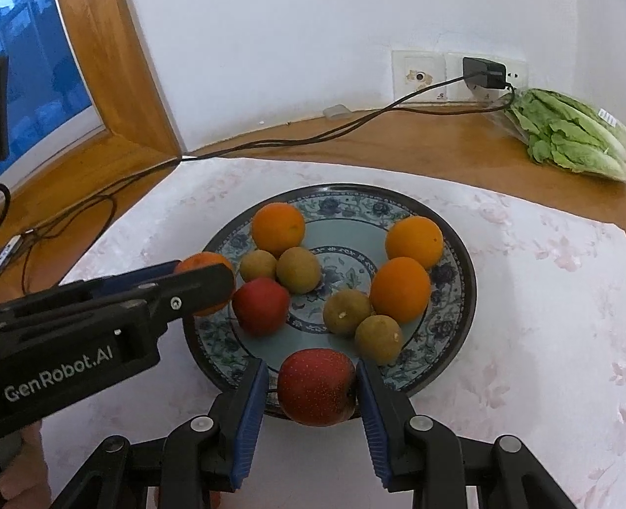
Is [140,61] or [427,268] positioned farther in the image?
[140,61]

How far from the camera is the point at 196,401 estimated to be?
146 millimetres

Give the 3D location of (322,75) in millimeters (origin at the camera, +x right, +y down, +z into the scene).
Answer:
(13, -260, 387)

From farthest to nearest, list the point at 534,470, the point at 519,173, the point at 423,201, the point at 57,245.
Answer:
the point at 57,245 → the point at 519,173 → the point at 423,201 → the point at 534,470

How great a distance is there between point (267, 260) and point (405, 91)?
37.7 cm

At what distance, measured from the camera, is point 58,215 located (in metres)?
0.404

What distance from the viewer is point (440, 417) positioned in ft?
0.403

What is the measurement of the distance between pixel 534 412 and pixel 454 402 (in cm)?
4.8

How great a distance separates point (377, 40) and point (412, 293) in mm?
396

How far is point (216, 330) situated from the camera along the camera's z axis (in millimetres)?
168

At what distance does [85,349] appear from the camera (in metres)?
0.056

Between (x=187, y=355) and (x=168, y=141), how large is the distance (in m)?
0.354

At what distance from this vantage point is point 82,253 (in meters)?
0.288

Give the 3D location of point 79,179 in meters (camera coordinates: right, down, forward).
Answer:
(-0.386, -0.139, 0.387)

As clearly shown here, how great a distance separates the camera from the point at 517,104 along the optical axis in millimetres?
292

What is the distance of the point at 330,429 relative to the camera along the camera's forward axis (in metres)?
0.128

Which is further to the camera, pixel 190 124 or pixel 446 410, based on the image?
pixel 190 124

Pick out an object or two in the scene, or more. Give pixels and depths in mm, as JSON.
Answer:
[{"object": "pale floral tablecloth", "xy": [560, 327], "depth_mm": 139}, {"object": "patterned blue china plate", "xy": [456, 298], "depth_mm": 154}, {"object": "round wooden table", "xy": [412, 155], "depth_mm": 309}, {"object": "plugged-in black charger", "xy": [483, 73], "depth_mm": 325}]
